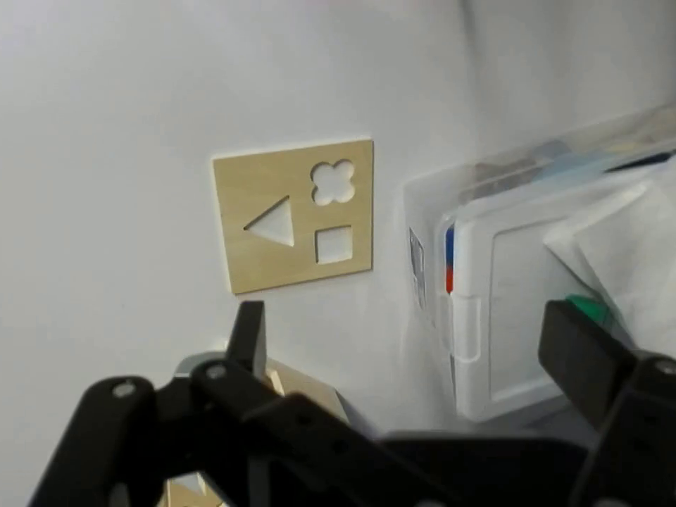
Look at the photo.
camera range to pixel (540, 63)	44 cm.
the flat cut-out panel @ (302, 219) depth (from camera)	44 cm.
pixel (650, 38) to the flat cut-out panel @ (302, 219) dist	34 cm.
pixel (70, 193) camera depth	37 cm.
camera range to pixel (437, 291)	42 cm.
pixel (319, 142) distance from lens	41 cm.
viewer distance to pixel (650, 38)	46 cm.
